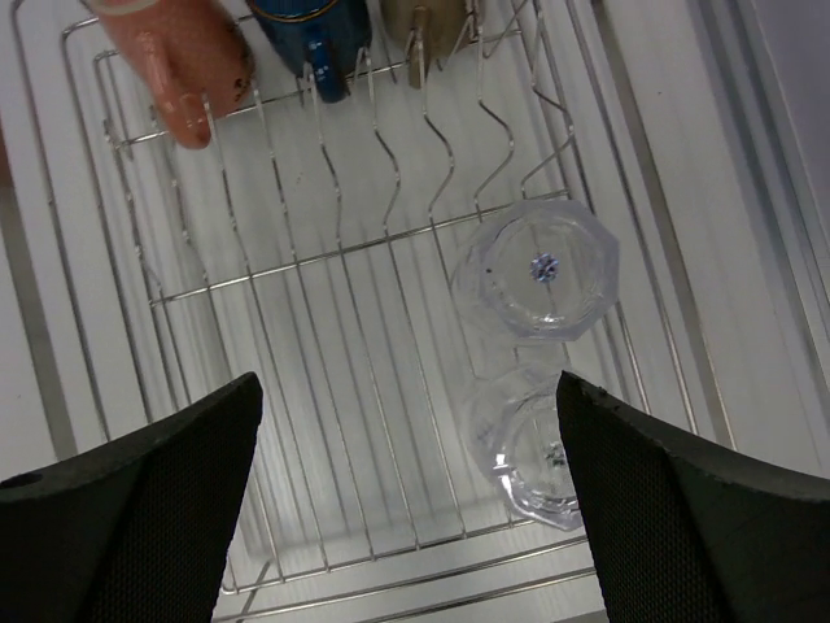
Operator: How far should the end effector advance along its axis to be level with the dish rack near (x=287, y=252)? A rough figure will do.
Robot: About 0.18 meters, forward only.
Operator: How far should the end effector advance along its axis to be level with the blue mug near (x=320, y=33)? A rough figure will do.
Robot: About 0.21 meters, forward only.
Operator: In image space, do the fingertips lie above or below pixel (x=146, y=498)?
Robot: The fingertips appear above pixel (x=146, y=498) in the shot.
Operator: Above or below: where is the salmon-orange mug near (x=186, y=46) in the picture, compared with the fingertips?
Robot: In the picture, the salmon-orange mug near (x=186, y=46) is above the fingertips.
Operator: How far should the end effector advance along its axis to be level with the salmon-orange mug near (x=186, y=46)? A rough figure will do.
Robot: About 0.20 meters, forward only.
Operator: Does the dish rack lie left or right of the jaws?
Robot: From what I can see, left.
